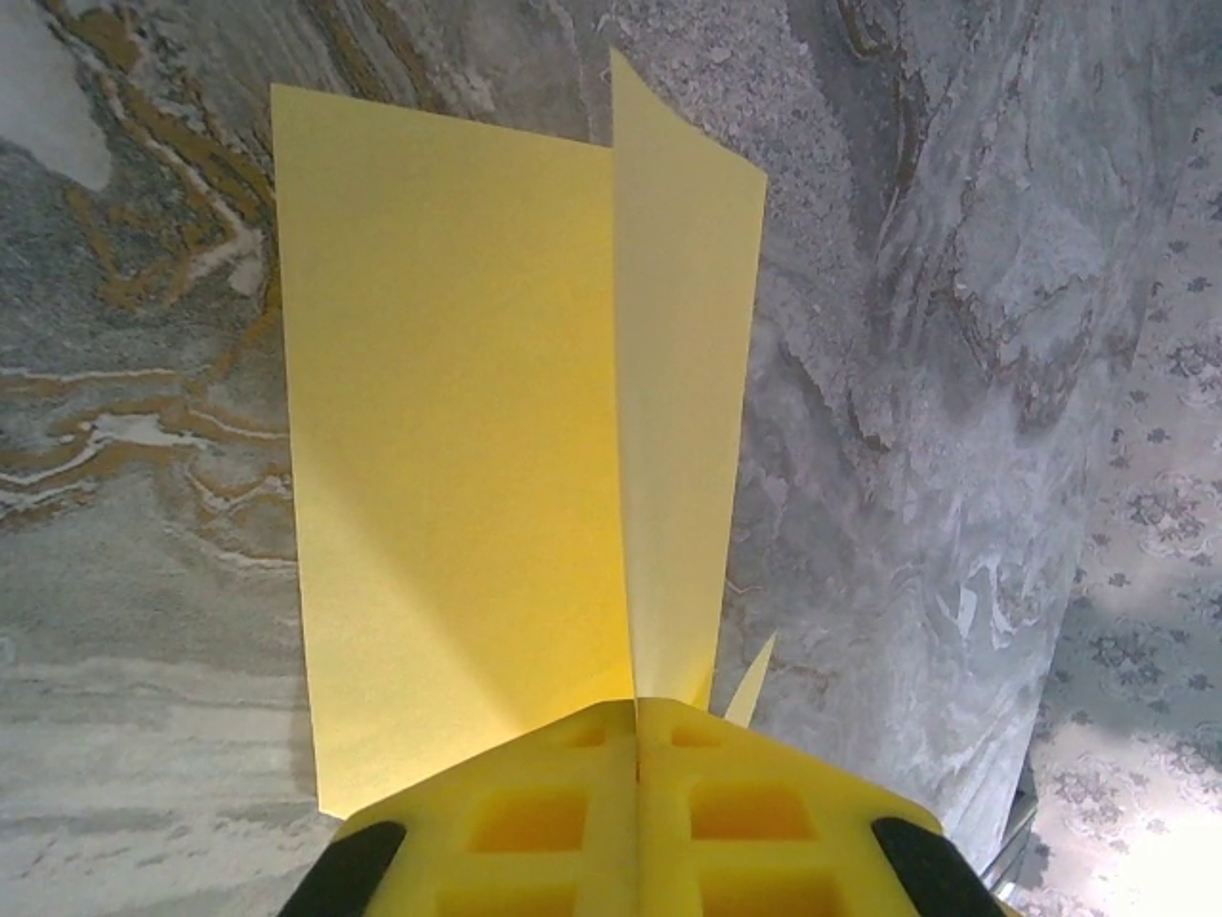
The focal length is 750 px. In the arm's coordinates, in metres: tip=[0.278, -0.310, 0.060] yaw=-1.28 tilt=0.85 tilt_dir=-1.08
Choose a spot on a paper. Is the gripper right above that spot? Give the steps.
Paper: pixel (461, 423)
Where the gripper would land: (439, 630)
Offset right in the image: about 0.006 m
Offset up in the image: about 0.033 m
Image right, in the arm's axes = (cos(yaw), sin(yaw)) = (cos(-1.28), sin(-1.28)) = (0.287, -0.958)
Image up, in the arm's axes = (-sin(yaw), cos(yaw)) = (0.958, 0.287)
Move = offset right * image right + offset up * image up = 0.006 * (0.287, -0.958) + 0.033 * (0.958, 0.287) = (0.033, 0.004) m
Target = tip + move = (0.278, -0.310) + (0.033, 0.004) = (0.311, -0.306) m
Length of the move = sqrt(0.033^2 + 0.004^2) = 0.033 m
Lined up (within 0.02 m)? 0.033 >= 0.02, so no
